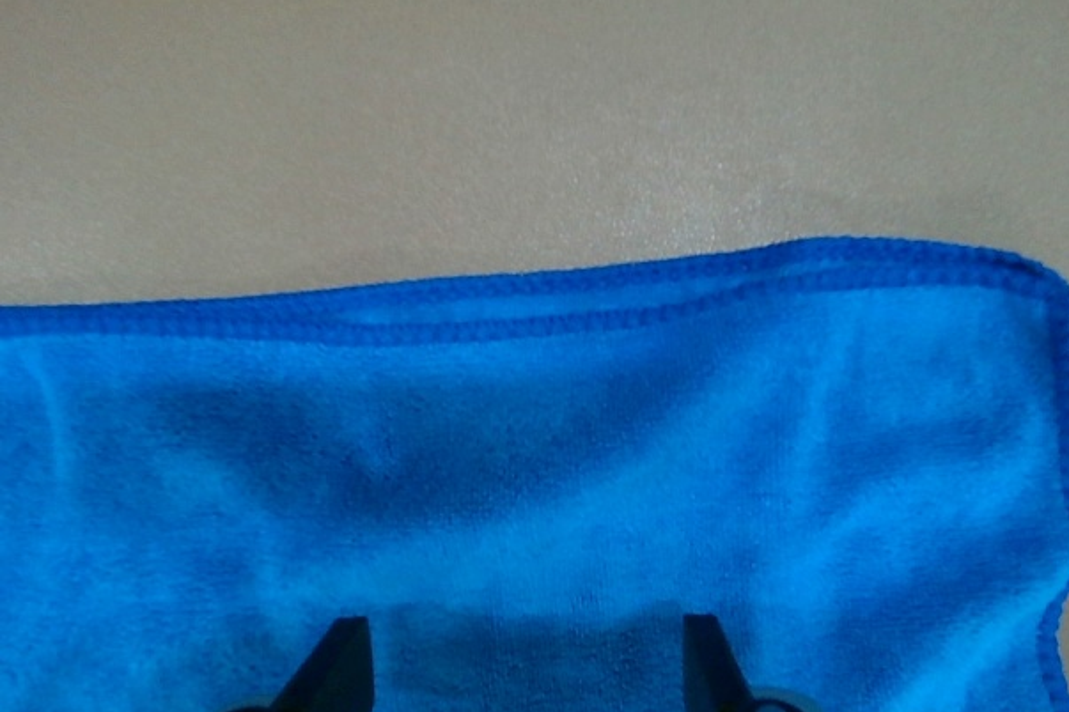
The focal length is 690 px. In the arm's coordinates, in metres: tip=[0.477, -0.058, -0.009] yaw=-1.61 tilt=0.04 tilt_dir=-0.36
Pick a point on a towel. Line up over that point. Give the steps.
Towel: at (809, 441)
Spot straight below the gripper: (526, 641)
Offset right in the picture ≈ 0.064 m
Offset up in the picture ≈ 0.049 m
Picture right, in the arm's axes = (cos(yaw), sin(yaw)) = (cos(-1.61), sin(-1.61)) = (-0.039, -0.999)
Picture up, in the arm's axes = (-sin(yaw), cos(yaw)) = (0.999, -0.039)
Move = offset right × picture right + offset up × picture up = 0.064 × (-0.039, -0.999) + 0.049 × (0.999, -0.039) = (0.046, -0.066) m
Goal = tip + move = (0.477, -0.058) + (0.046, -0.066) = (0.523, -0.124) m
Length of the move = √(0.046² + (-0.066)²) = 0.080 m
Lined up before moving (within 0.02 m)? 0.080 ≥ 0.02, so no
